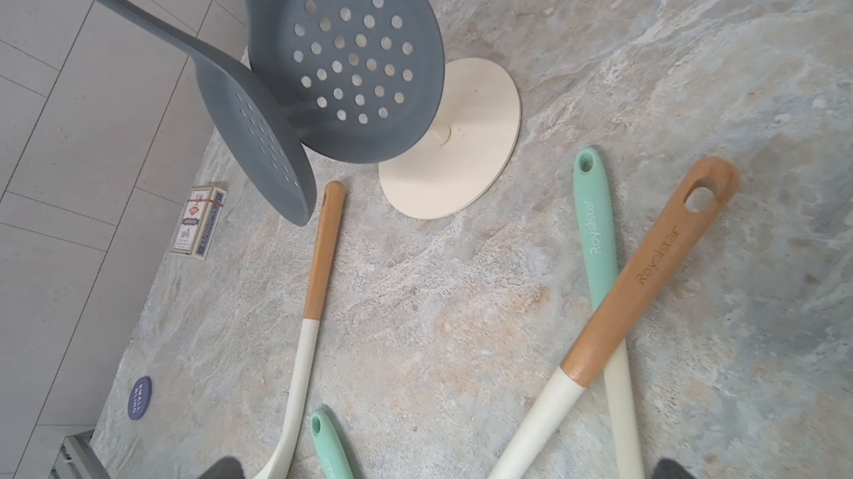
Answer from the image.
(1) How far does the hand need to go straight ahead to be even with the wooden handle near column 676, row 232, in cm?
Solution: Approx. 12.3 centimetres
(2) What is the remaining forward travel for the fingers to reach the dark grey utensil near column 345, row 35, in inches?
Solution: Approx. 7.3 inches
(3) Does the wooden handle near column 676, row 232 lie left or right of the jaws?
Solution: Right
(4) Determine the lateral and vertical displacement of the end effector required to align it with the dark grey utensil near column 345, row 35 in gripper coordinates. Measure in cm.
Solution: 5.6 centimetres left / 8.0 centimetres up
